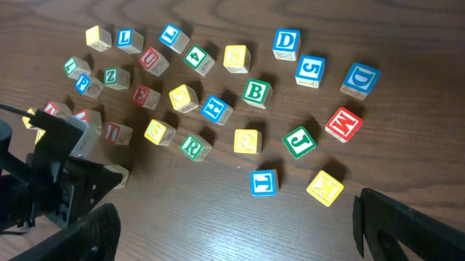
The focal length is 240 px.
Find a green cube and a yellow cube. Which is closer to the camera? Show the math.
Green cube: pixel (257, 93), depth ≈ 30.8 cm
Yellow cube: pixel (325, 188), depth ≈ 26.7 cm
Compare the depths: 26.7 < 30.8
Closer to the camera: yellow cube
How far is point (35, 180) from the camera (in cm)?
26.5
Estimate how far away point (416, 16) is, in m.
0.285
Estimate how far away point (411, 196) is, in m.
0.263
